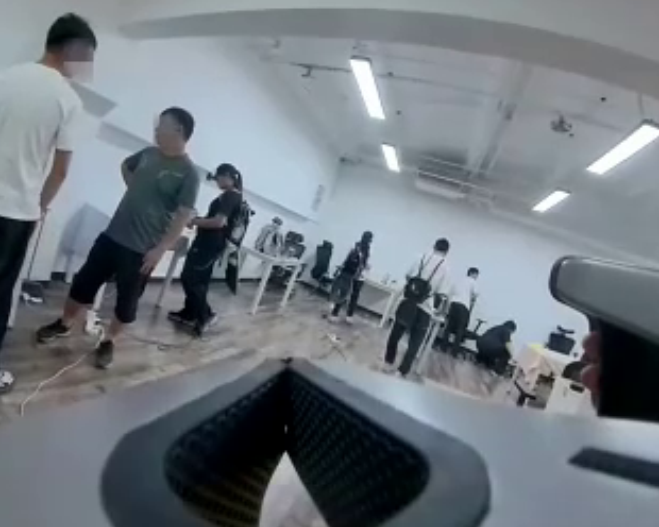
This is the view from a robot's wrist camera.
How far would I have to move to get from pixel (464, 190) to pixel (328, 96) in a straight line in metres? Use a full sentence.
The distance from pixel (464, 190) to pixel (328, 96) is 3.37 m.
What's the range from the camera to pixel (328, 96) in metres? Use a full sentence.
Relative to the camera, pixel (328, 96) sits at a depth of 4.54 m.
If you measured straight from pixel (449, 364) to pixel (130, 109) with a ruler, what would you get in metres? Use a full sentence.
Measured in 3D, the distance from pixel (449, 364) to pixel (130, 109) is 5.73 m.
Depth of pixel (330, 166) from the viewer in metres? Use a full sentence.
Relative to the camera, pixel (330, 166) sits at a depth of 6.50 m.
